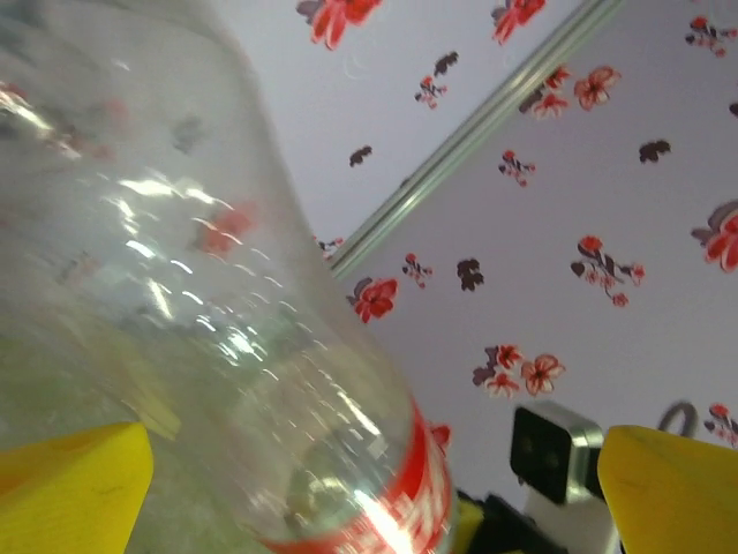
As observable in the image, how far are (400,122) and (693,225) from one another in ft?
1.458

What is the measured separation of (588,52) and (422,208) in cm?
36.4

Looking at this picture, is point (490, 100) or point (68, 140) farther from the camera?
point (490, 100)

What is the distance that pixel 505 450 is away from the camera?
0.729m

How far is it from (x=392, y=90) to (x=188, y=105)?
0.538 m

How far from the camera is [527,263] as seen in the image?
0.740m

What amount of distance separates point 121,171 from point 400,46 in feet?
1.769

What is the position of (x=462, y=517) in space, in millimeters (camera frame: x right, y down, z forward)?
(48, 123, 231)

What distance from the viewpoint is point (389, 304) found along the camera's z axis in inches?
33.64

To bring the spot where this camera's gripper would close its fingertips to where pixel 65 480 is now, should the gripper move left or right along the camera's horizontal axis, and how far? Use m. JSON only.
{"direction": "left", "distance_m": 0.048}

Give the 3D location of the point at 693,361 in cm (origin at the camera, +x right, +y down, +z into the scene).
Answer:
(44.9, 11.8, 62.0)

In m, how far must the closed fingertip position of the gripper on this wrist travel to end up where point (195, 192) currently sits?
0.086

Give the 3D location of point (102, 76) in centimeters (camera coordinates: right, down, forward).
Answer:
(-6.7, -5.0, 11.3)

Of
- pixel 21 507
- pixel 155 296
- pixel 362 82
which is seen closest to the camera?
pixel 21 507

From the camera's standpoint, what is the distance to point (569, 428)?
22.5 cm

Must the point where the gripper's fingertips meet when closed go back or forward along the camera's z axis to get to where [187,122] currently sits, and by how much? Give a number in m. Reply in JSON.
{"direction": "forward", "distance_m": 0.039}

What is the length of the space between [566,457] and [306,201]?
0.561 m

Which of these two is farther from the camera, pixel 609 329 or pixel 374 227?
pixel 374 227

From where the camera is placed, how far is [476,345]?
0.768 m

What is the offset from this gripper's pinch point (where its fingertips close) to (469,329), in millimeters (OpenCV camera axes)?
(172, 61, 682)

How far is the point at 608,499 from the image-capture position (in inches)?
3.60

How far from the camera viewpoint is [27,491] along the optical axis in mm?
64

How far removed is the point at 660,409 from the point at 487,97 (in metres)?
0.547

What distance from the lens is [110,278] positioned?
10.6 cm

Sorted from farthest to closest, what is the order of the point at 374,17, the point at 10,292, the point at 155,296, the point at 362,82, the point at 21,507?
the point at 362,82, the point at 374,17, the point at 155,296, the point at 10,292, the point at 21,507

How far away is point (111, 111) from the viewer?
4.46 inches

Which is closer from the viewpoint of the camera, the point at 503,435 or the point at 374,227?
the point at 503,435
